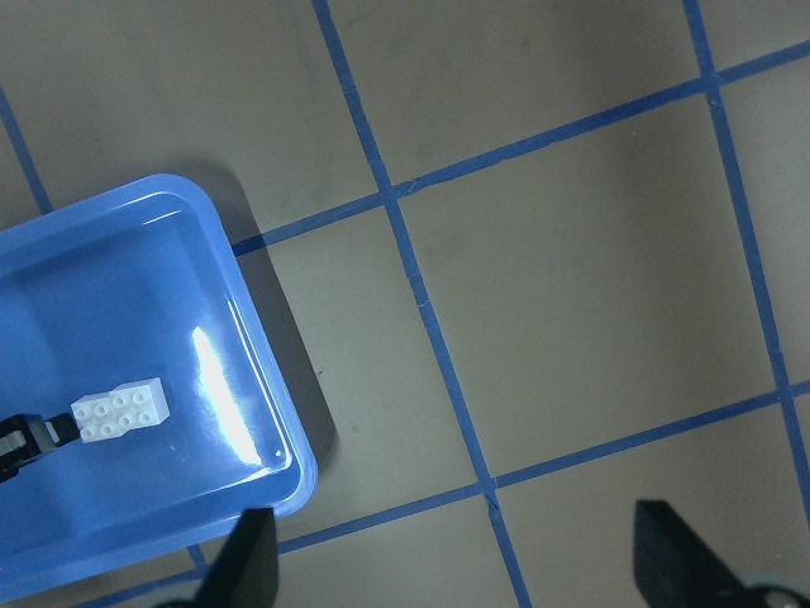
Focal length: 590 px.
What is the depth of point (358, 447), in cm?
46.6
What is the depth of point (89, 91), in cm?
42.3
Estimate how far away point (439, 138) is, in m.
0.421
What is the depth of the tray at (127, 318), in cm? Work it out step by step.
Real size ≈ 26.7 cm
Edge pixels: (56, 211), (165, 553)
Apparent size = √((165 - 56)² + (553 - 211)²) = 359 px
Distance from the camera = focal length × real size / apparent size = 590 × 26.7 / 359 = 43.9 cm
